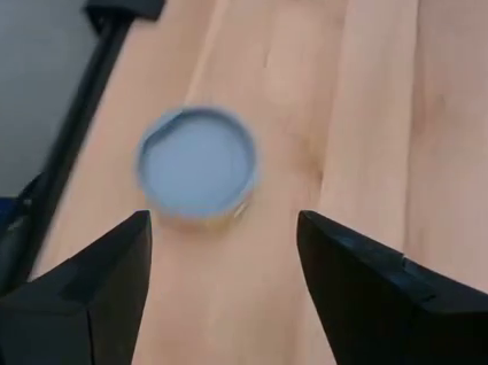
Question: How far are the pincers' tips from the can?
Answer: 10.9 centimetres

